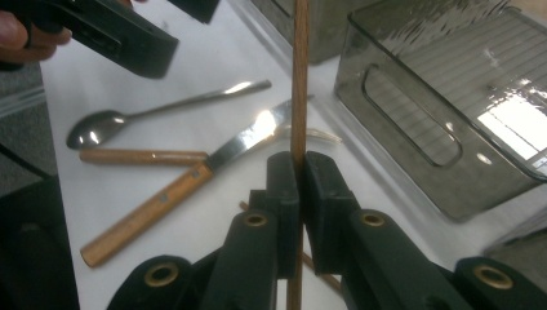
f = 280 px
Operator: Need the closer of the point at (470, 103) and the point at (461, 153) to the camera. Tell me briefly.
Robot: Going with the point at (461, 153).
Operator: Range to the point at (138, 124)? Tell me briefly.
Robot: Depth: 24cm.
Operator: Depth-wise, the point at (492, 75) or the point at (181, 173): which comes first? Answer in a sentence.
Robot: The point at (181, 173) is nearer the lens.
Operator: Please report the distance between the lens and the point at (283, 22). Tell me briefly.
Robot: 28cm or so.
Operator: I'd like the distance from the camera to the point at (58, 58). Tell me briefly.
Robot: Close to 28cm.
